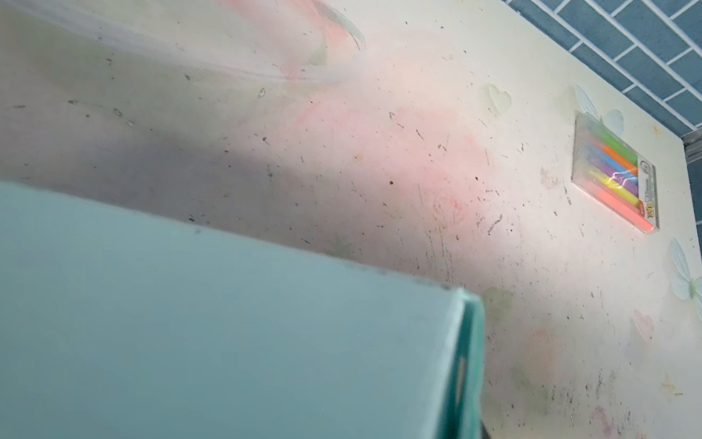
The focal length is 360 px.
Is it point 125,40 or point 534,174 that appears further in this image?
point 534,174

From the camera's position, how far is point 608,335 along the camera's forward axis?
0.338 m

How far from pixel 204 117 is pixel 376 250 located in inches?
5.91

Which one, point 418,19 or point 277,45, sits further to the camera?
point 418,19

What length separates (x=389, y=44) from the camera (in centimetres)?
35.4

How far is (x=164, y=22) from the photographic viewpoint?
11.22 inches

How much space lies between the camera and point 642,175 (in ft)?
1.369

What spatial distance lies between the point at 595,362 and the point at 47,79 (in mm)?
478

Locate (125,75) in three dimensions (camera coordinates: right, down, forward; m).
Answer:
(-0.141, -0.087, 0.265)

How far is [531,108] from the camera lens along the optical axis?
40.4cm

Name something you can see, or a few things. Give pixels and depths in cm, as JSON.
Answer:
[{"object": "table cover", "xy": [394, 140], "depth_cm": 32.2}, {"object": "marker pack", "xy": [613, 168], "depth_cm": 40.1}]

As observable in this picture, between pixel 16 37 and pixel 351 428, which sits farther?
pixel 16 37

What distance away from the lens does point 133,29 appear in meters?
0.277

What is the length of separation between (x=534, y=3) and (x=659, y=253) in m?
0.365

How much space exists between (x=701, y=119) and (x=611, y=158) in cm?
30.6

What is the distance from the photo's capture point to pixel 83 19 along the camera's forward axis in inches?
10.55

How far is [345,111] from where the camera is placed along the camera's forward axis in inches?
12.33

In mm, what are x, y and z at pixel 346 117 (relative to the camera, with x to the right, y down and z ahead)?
(-1, -81, 312)
